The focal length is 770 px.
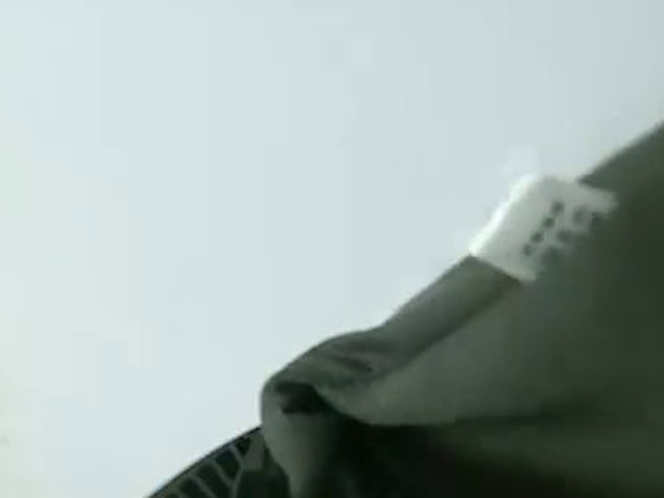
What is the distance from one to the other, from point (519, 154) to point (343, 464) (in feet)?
1.381

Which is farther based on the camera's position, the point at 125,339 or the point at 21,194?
the point at 125,339

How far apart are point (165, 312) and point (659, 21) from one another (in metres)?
0.364

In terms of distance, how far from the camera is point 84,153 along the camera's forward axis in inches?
18.36

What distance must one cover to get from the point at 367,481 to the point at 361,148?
0.391 meters

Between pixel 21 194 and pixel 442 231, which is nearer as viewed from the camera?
pixel 21 194

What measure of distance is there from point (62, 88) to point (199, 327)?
0.570ft

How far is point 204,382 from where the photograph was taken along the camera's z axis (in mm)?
544

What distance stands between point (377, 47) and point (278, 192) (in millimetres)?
107

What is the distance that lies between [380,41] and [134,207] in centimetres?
18.0

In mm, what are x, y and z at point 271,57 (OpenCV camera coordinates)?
(-35, -111, 461)

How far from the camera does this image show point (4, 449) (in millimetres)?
542

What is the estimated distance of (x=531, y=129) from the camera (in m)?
0.506

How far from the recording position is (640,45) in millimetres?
495

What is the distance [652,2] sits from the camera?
1.585ft

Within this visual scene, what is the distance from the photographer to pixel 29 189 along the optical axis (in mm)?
470

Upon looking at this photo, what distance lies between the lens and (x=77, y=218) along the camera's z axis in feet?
1.580

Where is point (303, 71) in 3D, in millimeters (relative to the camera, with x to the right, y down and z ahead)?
(-17, -104, 467)

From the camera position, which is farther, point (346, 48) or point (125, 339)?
point (125, 339)

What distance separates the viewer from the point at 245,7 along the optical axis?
448 millimetres

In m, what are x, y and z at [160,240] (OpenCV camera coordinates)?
(-0.110, -0.005, 0.496)
